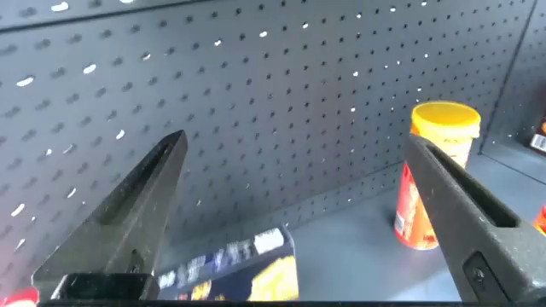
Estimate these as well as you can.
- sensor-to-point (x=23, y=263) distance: 36.4 cm
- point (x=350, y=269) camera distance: 38.5 cm
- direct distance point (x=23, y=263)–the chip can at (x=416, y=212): 52.7 cm
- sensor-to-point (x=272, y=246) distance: 32.0 cm
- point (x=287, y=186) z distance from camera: 45.4 cm
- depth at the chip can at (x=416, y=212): 36.6 cm
